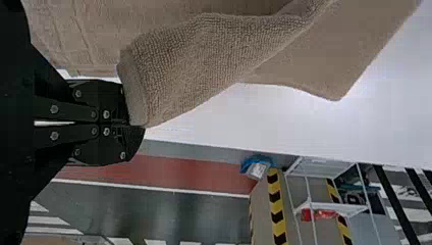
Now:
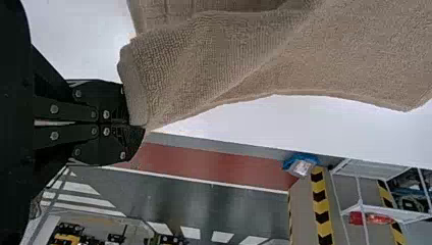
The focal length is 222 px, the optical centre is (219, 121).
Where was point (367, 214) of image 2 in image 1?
[316, 211]
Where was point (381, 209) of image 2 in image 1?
[328, 205]
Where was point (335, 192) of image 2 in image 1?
[289, 192]
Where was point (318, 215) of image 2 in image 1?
[273, 216]
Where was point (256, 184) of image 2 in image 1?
[217, 189]
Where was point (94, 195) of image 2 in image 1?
[42, 213]
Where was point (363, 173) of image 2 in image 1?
[312, 172]
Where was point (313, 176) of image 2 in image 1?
[269, 178]
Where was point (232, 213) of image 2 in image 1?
[197, 221]
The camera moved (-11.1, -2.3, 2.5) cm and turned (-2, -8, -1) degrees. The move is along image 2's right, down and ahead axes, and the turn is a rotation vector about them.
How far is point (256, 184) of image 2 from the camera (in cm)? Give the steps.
In image 1: (217, 189)
Lens distortion: small
Without the rotation = (217, 189) rotated by (2, 8, 1) degrees = (247, 181)
Disparity in x = 247 - 256 = -9 px, too small to triangulate
Depth ~ 292.6 cm
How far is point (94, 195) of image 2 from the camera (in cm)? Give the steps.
In image 1: (42, 213)
Lens distortion: small
Without the rotation = (42, 213) rotated by (2, 8, 1) degrees = (88, 194)
Disparity in x = 88 - 94 = -6 px, too small to triangulate
Depth ~ 446.3 cm
